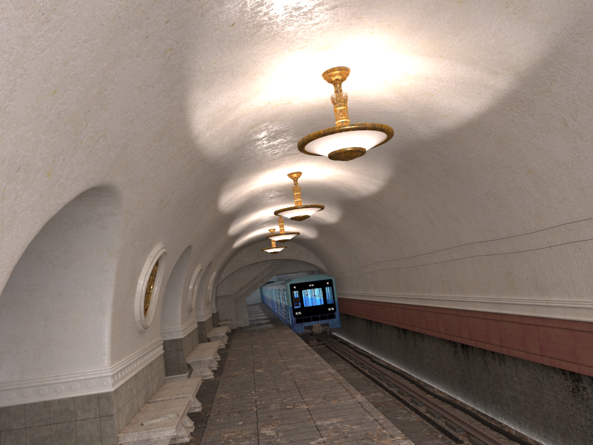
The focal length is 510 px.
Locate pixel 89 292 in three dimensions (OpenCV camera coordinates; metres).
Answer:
(-2.19, 0.74, 5.44)

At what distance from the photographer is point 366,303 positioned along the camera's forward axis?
59.0 feet

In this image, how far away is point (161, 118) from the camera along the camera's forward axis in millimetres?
4263

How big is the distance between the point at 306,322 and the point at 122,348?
661 inches

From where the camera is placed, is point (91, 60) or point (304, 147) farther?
point (304, 147)

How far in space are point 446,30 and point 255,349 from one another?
1289cm

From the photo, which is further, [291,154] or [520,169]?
[291,154]

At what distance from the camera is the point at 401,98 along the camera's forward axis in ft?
20.1

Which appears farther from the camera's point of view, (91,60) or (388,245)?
(388,245)

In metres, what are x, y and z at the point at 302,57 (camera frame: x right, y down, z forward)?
(0.05, -1.56, 4.87)

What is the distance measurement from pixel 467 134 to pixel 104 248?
4.49m

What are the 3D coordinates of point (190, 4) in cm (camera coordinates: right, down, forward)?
(-65, -134, 315)

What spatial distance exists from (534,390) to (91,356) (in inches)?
251

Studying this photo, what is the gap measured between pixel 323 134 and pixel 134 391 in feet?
13.1

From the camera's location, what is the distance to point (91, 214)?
4.87m

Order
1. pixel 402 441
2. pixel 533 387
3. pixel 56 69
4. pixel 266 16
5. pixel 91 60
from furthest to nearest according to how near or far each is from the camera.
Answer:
pixel 533 387
pixel 402 441
pixel 266 16
pixel 91 60
pixel 56 69

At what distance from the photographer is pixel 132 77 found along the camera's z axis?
335cm

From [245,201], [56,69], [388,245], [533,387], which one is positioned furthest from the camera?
[388,245]

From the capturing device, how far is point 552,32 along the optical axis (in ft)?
13.7

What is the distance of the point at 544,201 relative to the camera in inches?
249

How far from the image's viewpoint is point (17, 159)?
8.84ft

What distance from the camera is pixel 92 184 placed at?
385 cm

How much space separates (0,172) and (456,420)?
875 centimetres
